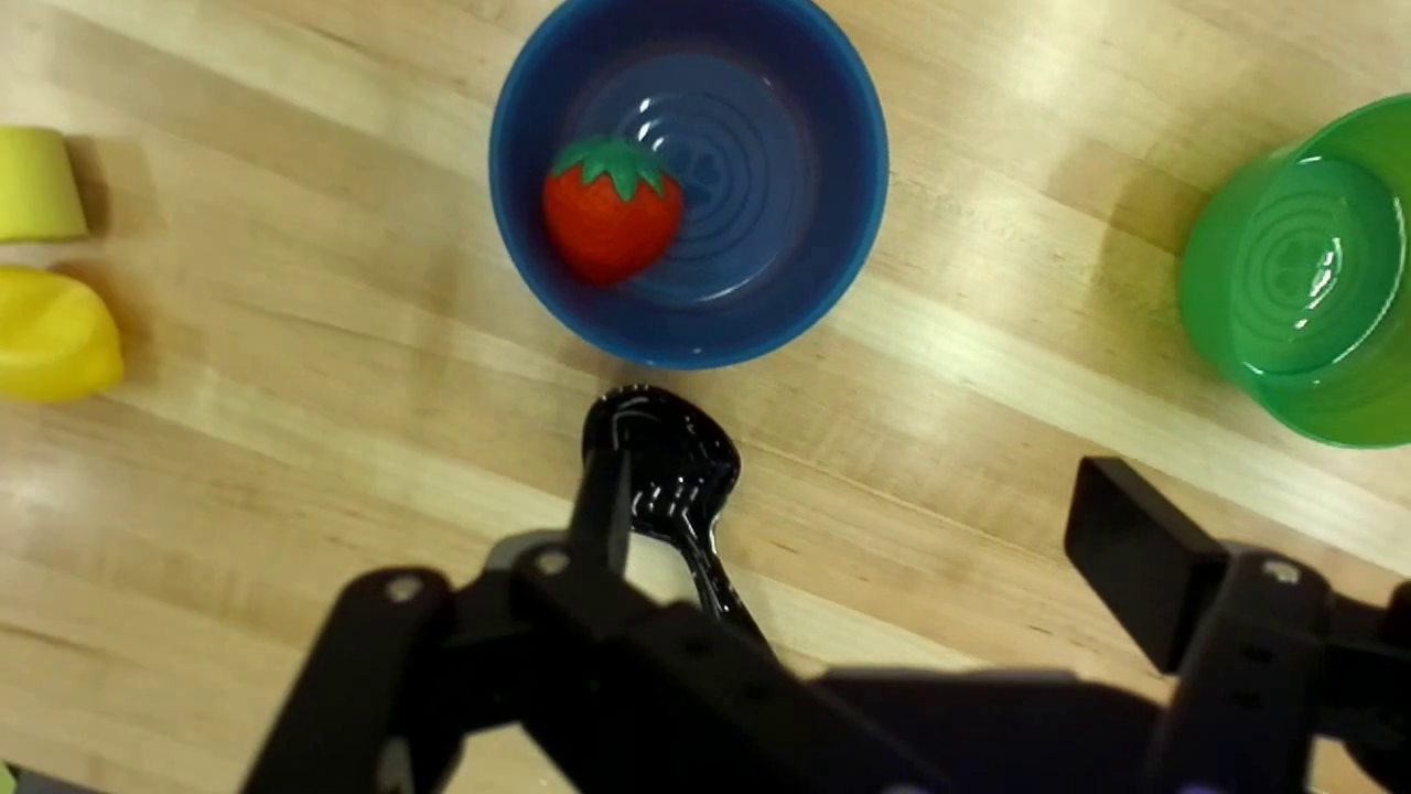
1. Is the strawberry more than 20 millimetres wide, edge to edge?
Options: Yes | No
Yes
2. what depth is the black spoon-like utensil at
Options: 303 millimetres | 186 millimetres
303 millimetres
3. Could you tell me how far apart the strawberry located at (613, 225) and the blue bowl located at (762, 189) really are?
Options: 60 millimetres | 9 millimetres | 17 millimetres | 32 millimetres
60 millimetres
